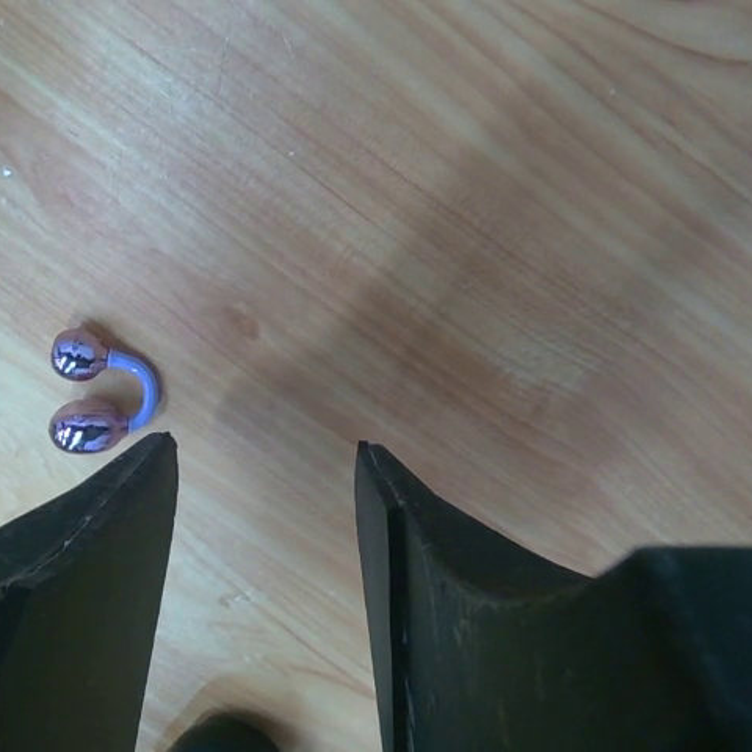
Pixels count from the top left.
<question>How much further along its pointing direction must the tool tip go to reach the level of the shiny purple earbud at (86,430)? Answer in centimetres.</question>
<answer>Still 1.0 centimetres.</answer>
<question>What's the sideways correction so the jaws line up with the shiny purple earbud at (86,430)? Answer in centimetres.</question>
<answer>4.2 centimetres to the left, approximately.</answer>
